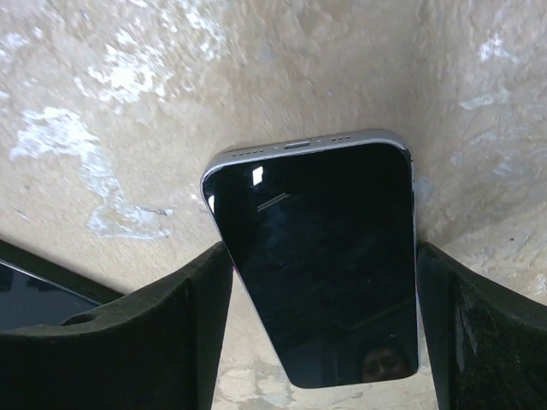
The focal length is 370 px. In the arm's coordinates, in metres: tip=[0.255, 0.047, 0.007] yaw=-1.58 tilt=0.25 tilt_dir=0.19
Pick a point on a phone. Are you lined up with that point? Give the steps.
Phone: pixel (310, 201)
Spot straight below the gripper: (325, 248)
Gap right in the image ~ -0.004 m
Gap up in the image ~ 0.028 m
Image right, in the arm's axes = (cos(yaw), sin(yaw)) = (cos(-1.58), sin(-1.58)) = (-0.009, -1.000)
Image up, in the arm's axes = (-sin(yaw), cos(yaw)) = (1.000, -0.009)
Move = gap right * image right + gap up * image up = -0.004 * (-0.009, -1.000) + 0.028 * (1.000, -0.009) = (0.028, 0.004) m
Goal = tip + move = (0.255, 0.047) + (0.028, 0.004) = (0.283, 0.051) m
Length of the move = sqrt(0.028**2 + 0.004**2) = 0.028 m
Lined up (within 0.02 m)? 0.028 >= 0.02, so no
